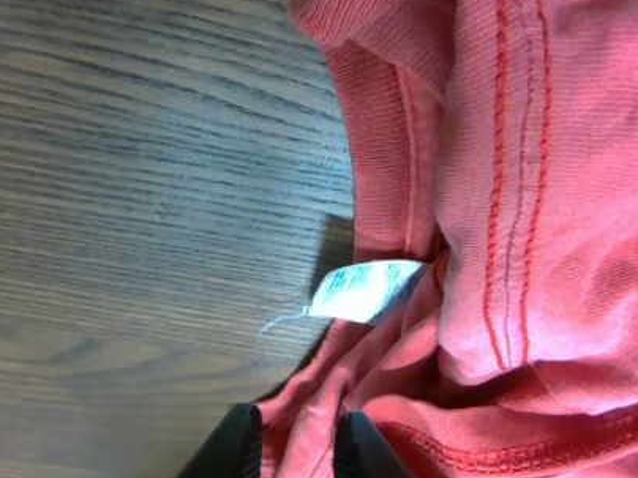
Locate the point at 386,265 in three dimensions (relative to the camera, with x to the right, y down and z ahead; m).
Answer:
(0.019, 0.008, 0.145)

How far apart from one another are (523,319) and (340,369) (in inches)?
2.98

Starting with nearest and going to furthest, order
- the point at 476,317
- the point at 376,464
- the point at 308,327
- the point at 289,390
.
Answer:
1. the point at 376,464
2. the point at 476,317
3. the point at 308,327
4. the point at 289,390

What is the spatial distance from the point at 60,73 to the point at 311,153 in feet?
0.20

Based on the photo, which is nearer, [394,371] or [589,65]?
[589,65]

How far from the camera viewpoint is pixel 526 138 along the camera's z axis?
96 mm

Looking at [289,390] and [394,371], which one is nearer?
[394,371]

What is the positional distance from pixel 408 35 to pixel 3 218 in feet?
0.40

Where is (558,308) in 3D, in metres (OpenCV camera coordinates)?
(0.054, 0.016, 0.117)

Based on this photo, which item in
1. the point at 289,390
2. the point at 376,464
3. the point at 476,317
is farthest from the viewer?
the point at 289,390

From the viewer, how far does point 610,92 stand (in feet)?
0.30

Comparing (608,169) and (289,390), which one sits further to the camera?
(289,390)

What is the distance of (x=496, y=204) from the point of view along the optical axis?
10.3 centimetres

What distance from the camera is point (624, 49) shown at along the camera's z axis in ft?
0.29

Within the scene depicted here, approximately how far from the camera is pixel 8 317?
17.4cm

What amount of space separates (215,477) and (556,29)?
0.09 metres

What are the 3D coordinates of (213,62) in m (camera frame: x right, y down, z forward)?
(-0.023, -0.039, 0.112)

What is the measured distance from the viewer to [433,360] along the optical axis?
14.5cm

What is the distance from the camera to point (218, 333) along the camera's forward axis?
0.587ft

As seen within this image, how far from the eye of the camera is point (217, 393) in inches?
8.08

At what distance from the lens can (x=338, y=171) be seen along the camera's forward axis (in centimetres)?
13.2

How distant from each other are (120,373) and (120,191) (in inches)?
3.60

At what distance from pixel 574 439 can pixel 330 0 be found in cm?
13.2
